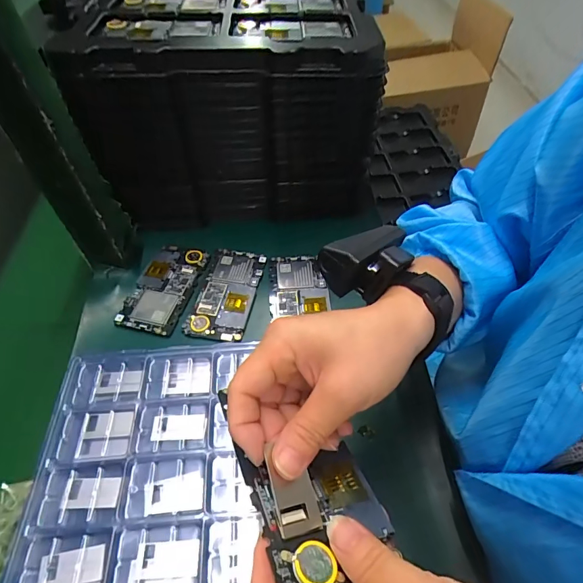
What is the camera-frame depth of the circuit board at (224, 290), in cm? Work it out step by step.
Opposite edges: (238, 251), (209, 339)
True span across the line of sight: about 10.5 cm
Span in the image = sqrt((238 - 209)^2 + (339 - 251)^2) = 93 px
Focal length: about 390 px
Depth = focal length * true span / span in the image = 390 * 10.5 / 93 = 44.0 cm
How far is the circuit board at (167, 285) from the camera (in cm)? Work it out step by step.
Opposite edges: (188, 248), (143, 331)
True span across the line of sight: about 10.9 cm
Span in the image = sqrt((188 - 143)^2 + (331 - 248)^2) = 94 px
Depth = focal length * true span / span in the image = 390 * 10.9 / 94 = 45.2 cm
